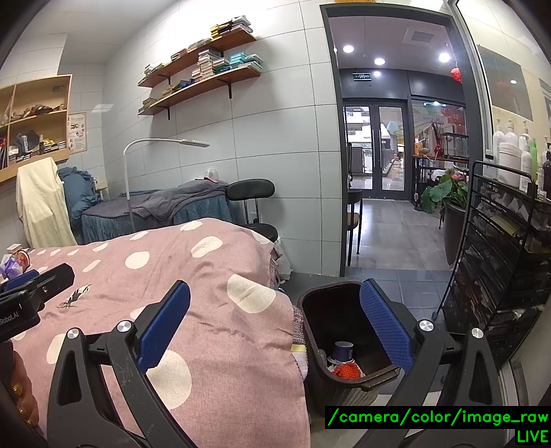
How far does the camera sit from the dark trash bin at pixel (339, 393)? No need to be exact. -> 0.3 m
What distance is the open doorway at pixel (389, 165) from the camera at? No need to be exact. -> 3.7 m
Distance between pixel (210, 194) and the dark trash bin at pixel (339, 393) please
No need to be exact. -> 1.2 m
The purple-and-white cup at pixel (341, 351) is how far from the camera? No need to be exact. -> 0.6 m
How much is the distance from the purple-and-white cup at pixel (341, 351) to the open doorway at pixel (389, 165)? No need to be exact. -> 4.1 m
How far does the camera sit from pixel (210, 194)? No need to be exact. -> 1.2 m
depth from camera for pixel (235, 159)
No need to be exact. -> 1.5 m
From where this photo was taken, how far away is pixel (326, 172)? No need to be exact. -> 1.3 m
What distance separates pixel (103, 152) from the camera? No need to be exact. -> 2.2 m
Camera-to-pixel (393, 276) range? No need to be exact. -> 1.4 m
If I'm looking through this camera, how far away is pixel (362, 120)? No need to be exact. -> 3.6 m
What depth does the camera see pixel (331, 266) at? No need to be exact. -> 1.5 m
